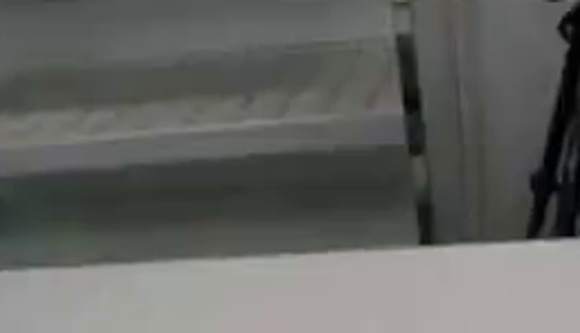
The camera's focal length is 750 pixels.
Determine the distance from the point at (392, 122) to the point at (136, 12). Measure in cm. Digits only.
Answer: 61.8
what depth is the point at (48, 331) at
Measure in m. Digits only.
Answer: 0.411
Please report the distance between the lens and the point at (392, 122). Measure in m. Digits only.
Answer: 0.825
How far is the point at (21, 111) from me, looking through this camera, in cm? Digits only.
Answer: 115.5
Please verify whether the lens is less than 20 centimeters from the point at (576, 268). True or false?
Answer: False
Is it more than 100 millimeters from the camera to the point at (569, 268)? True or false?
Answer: True
